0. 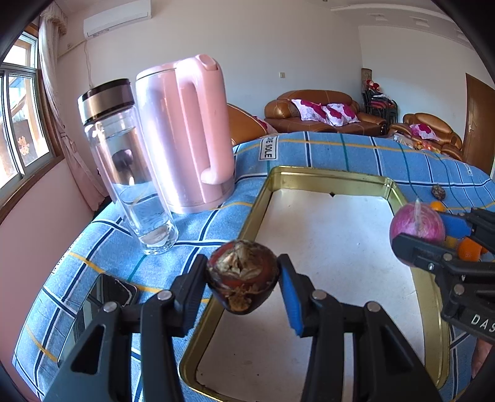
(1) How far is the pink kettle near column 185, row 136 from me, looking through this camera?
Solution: about 22.3 centimeters
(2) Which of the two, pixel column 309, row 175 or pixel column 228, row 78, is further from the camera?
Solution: pixel column 228, row 78
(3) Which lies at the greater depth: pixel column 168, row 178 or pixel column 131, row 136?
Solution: pixel column 168, row 178
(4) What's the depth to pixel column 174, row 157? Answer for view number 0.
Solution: about 23.9 centimeters
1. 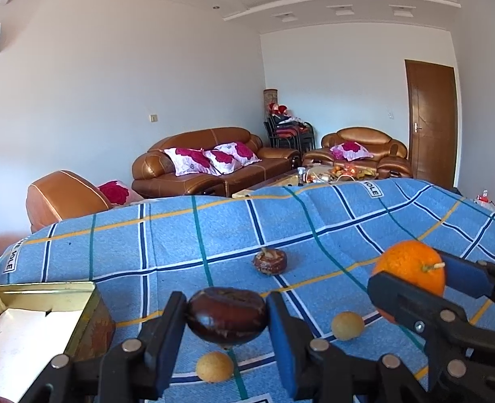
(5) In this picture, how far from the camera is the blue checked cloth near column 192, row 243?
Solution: about 30.9 centimeters
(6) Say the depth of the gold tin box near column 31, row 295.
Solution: about 18.6 centimeters
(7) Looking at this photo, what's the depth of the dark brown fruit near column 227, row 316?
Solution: about 9.5 centimeters
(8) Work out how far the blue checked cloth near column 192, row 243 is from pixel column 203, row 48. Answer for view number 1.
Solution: about 363.5 centimeters
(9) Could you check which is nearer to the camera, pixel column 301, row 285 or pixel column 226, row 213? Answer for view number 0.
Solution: pixel column 301, row 285
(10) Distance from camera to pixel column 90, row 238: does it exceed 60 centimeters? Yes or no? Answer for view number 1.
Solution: no
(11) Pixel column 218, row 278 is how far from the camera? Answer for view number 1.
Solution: about 27.5 centimeters
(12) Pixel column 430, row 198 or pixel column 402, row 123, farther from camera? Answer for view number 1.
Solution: pixel column 402, row 123
